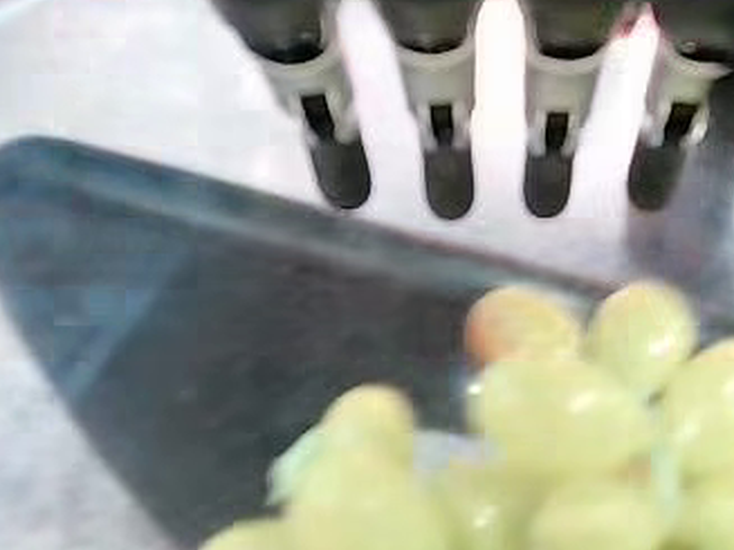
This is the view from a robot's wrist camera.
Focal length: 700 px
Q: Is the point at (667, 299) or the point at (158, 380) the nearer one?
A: The point at (667, 299)
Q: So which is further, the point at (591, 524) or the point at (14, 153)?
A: The point at (14, 153)
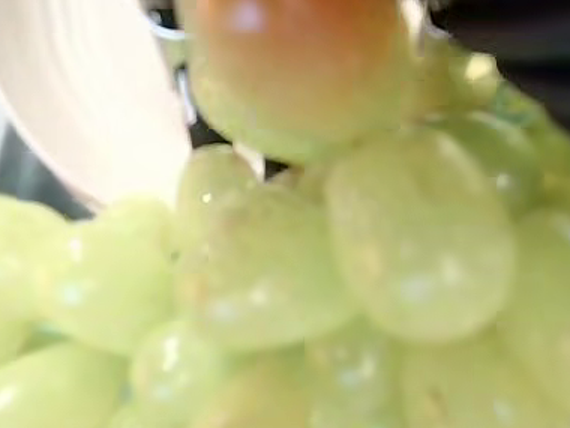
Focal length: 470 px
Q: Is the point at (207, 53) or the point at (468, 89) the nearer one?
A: The point at (207, 53)
